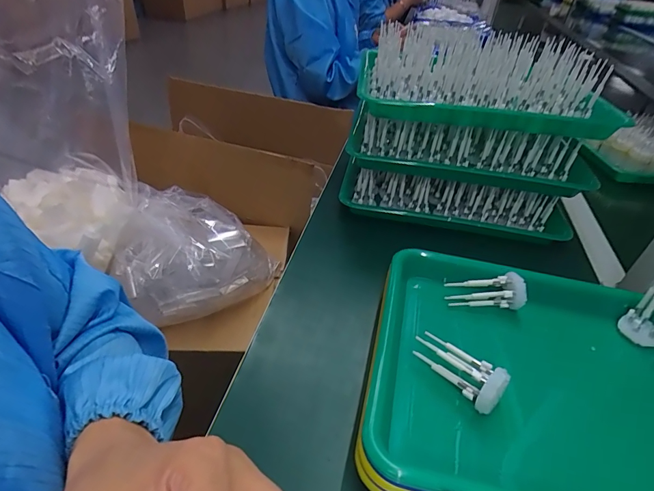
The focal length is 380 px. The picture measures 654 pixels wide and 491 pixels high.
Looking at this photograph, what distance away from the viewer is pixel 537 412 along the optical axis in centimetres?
42.4

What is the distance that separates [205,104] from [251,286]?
0.89 metres

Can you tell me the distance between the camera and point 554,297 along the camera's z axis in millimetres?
415

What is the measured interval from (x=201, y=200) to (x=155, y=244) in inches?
4.89

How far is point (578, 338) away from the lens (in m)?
0.39

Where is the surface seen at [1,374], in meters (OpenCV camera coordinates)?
(-0.174, 0.069, 0.206)

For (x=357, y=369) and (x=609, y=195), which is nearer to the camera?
(x=357, y=369)

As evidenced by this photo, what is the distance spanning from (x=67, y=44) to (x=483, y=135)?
22.01 inches

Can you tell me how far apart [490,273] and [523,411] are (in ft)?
0.53

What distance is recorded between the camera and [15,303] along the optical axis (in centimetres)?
23.4

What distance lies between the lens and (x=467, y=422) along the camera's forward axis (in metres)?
0.30

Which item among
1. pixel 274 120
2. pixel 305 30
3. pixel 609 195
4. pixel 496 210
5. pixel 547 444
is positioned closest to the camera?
pixel 547 444

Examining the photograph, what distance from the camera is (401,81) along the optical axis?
522 mm

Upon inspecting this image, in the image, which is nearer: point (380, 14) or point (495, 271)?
point (495, 271)

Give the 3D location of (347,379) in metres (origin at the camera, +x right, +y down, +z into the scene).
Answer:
(0.020, 0.129, 0.371)

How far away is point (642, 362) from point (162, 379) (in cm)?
44.2

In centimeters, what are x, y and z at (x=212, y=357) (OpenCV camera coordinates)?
(-18.7, 18.3, 62.9)

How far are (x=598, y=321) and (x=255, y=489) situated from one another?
393mm

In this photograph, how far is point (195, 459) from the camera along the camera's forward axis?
16.7 centimetres

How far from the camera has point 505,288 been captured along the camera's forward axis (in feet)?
1.29

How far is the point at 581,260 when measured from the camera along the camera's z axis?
1.783ft

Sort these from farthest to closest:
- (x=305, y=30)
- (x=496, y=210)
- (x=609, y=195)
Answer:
(x=305, y=30) > (x=609, y=195) > (x=496, y=210)

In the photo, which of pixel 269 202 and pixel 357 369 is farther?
pixel 269 202
